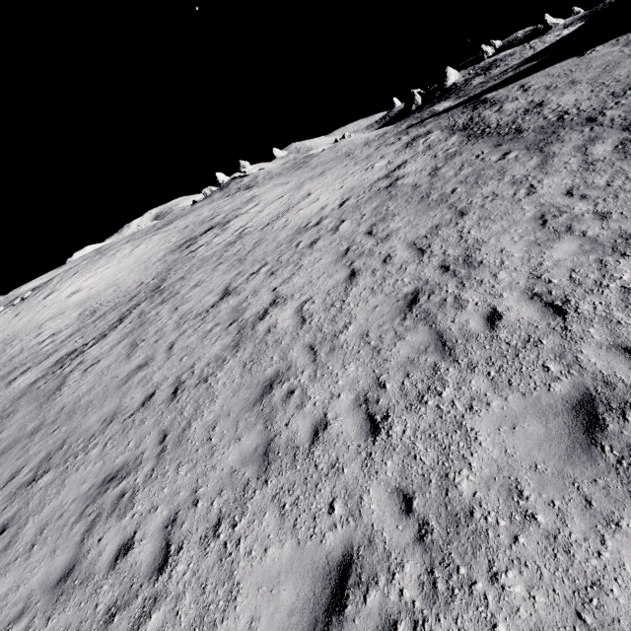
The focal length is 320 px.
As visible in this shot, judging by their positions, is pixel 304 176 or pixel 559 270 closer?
pixel 559 270

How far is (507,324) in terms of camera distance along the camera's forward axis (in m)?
6.16

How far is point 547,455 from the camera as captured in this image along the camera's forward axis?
425 centimetres

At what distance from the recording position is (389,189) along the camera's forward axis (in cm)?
1470

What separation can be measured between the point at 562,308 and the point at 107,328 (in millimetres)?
17209

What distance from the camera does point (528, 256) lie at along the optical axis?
24.3ft

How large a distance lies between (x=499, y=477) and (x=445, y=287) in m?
4.59

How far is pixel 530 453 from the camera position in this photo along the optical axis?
171 inches

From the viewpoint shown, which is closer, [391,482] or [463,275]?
[391,482]

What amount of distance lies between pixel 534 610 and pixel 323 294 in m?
7.77

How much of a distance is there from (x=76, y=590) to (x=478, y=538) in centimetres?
663

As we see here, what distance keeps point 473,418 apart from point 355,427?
1.97 m

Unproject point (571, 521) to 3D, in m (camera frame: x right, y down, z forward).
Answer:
(2.97, 2.39, 3.67)

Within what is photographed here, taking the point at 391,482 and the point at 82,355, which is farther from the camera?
the point at 82,355

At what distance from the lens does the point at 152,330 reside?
505 inches

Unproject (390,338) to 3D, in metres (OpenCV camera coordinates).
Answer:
(1.71, 0.52, 7.14)

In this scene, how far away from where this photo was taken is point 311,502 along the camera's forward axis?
16.5 ft

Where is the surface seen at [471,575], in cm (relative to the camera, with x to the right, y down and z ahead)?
(181, 300, 365)

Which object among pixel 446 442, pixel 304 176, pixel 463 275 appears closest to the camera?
pixel 446 442

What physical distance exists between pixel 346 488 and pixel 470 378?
2.85 m

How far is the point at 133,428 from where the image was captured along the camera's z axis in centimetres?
832

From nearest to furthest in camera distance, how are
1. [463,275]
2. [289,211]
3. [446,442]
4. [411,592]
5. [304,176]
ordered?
[411,592]
[446,442]
[463,275]
[289,211]
[304,176]

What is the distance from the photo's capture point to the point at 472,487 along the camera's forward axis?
4305mm
